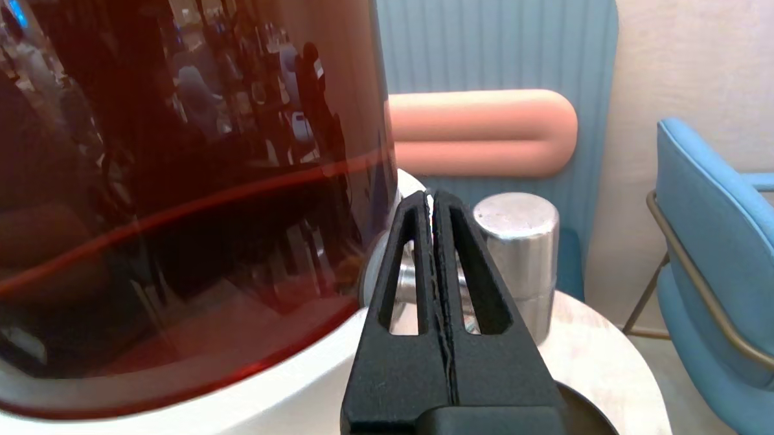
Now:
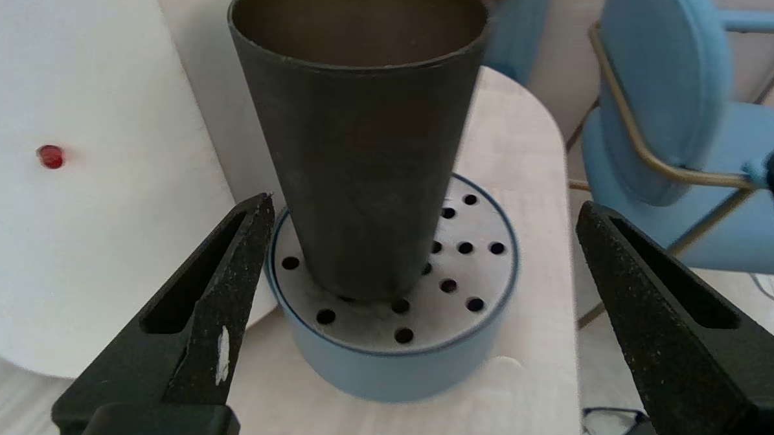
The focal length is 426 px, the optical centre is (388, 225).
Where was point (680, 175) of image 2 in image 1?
out of view
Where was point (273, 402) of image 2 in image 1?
out of view
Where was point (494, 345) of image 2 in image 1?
out of view
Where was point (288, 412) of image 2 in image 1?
out of view
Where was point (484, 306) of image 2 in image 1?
out of view
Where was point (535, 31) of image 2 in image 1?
[591, 197]
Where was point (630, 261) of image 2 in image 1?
on the gripper
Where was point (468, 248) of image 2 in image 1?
out of view
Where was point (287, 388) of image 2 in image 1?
out of view
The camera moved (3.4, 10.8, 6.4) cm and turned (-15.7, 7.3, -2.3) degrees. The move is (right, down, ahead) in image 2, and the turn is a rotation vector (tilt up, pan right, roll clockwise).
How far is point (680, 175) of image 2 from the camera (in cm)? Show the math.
Match in image 1: out of view, so can't triangulate
Estimated depth ≈ 56.5 cm
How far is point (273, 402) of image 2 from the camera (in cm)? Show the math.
Match in image 1: out of view, so can't triangulate
Estimated depth ≈ 22.6 cm
